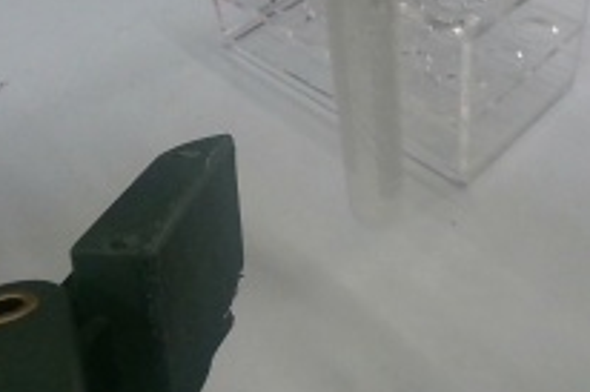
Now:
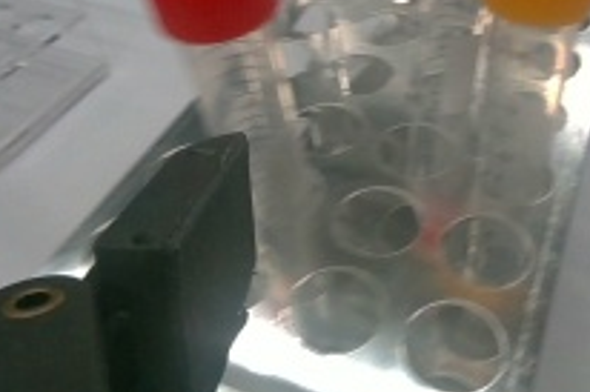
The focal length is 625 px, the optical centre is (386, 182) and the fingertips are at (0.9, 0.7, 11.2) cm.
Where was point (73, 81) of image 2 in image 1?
[548, 93]
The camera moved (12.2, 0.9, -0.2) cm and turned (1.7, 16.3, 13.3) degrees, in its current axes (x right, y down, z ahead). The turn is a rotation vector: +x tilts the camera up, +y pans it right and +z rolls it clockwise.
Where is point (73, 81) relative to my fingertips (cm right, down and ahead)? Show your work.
Match in image 1: (548, 93)
Lens distortion: small
With the camera's turn undone = (548, 93) rotated by (-1.7, -16.3, -13.3) degrees = (346, 100)
Shift in x = 346 − 73 = 273 px
Pixels from centre = 346 − 386 = -40 px
Depth = (focal length × move right − pixels from centre × move ahead) / shift = (625 × 12.2 − (-40) × (-0.2)) / 273 = (7625 − 8) / 273 = 7617 / 273 = 27.9 cm
Right of the camera = (x − centre x) × depth / focal length = (73 − 386) × 27.9 / 625 = -14.0 cm
Down from the camera = (y − centre y) × depth / focal length = (81 − 182) × 27.9 / 625 = -4.5 cm
Offset = (right, down, depth) − fingertips = (-14.0, -4.5, 27.9) − (0.9, 0.7, 11.2) = (-14.9, -5.2, 16.7) cm
Between the fingers? no
